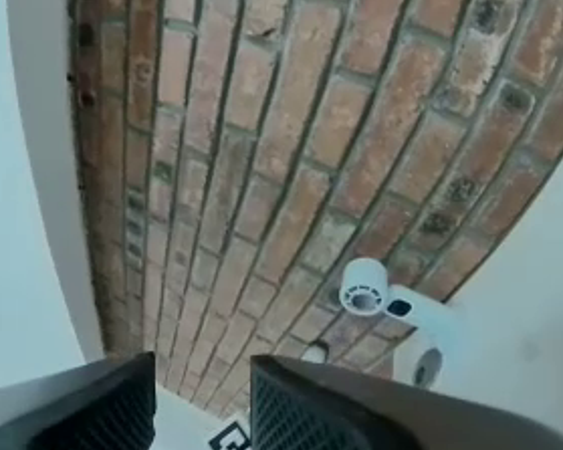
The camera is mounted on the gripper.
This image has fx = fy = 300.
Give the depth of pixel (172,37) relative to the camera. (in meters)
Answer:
approx. 0.343 m
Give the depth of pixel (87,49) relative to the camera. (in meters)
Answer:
approx. 0.371 m
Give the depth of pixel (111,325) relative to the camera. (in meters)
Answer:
approx. 0.902 m
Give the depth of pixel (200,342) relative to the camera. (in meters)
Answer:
approx. 0.751 m
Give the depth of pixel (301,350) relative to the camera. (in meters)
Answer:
approx. 0.633 m
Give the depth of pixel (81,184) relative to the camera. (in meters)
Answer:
approx. 0.551 m
